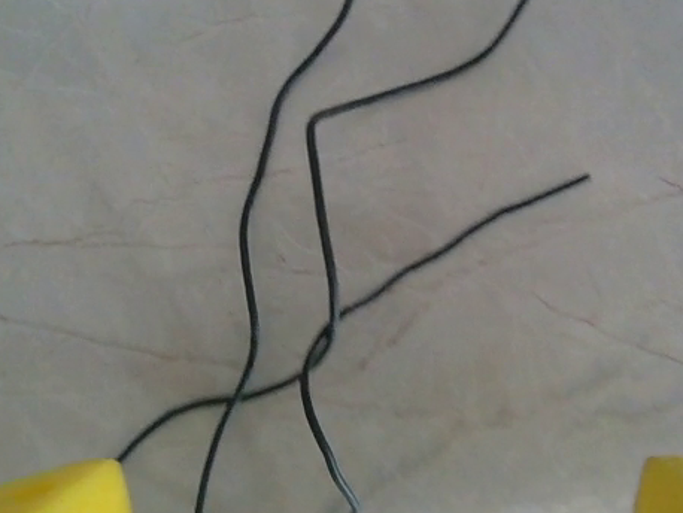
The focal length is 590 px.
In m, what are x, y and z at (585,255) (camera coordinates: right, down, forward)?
(0.058, 0.000, 0.137)

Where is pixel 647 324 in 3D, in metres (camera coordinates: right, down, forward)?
(0.075, 0.017, 0.138)

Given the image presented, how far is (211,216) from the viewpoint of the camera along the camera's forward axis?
131mm

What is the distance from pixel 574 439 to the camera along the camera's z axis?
0.138m

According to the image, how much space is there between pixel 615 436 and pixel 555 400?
0.018 metres

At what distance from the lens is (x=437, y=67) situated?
0.438 feet

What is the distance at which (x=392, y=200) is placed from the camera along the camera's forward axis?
0.439 feet

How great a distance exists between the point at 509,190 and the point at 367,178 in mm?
33

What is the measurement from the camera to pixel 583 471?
138 mm

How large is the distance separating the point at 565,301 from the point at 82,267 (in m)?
0.110

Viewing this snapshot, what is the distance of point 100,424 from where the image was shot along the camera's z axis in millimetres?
131

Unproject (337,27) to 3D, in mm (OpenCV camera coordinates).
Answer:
(-1, -51, 132)

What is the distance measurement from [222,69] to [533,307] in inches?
3.51

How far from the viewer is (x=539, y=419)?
13.7 centimetres

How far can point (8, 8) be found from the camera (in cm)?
12.8

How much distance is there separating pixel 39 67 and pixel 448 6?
9.0 centimetres

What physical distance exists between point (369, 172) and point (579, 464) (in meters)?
0.087

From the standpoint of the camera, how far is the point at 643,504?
0.089 metres
